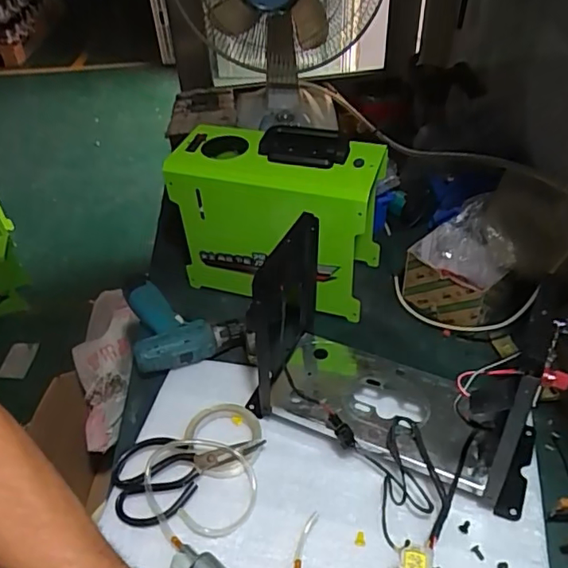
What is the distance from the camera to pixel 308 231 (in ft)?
2.078

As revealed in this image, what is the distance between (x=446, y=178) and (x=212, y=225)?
501 millimetres

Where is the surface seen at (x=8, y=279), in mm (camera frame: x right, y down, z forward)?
(-876, -14, 1717)

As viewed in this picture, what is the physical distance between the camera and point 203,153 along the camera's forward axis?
0.800m

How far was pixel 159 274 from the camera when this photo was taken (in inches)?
38.06

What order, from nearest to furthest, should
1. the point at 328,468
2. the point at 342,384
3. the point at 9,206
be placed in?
the point at 328,468 → the point at 342,384 → the point at 9,206

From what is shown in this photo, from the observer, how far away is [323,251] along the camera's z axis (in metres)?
0.783

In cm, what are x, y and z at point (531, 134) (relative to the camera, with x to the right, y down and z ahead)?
(54.9, -33.2, 119.4)

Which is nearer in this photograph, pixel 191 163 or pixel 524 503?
pixel 524 503

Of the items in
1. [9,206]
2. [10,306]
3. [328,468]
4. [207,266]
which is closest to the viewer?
[328,468]

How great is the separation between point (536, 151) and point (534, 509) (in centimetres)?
87.7

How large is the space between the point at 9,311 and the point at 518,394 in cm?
177.5

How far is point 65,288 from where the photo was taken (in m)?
1.927

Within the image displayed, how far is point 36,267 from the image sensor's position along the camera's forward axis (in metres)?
2.049

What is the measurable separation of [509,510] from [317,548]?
22.7 cm

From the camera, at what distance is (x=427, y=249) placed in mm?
880

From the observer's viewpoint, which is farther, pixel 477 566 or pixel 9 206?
pixel 9 206

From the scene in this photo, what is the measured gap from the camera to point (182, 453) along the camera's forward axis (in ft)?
2.206

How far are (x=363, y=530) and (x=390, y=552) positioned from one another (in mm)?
37

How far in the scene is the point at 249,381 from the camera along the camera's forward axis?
761mm

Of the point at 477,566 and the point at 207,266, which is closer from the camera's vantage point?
the point at 477,566

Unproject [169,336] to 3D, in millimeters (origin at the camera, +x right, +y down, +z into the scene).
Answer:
(-166, 76, 782)

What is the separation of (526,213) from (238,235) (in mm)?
437
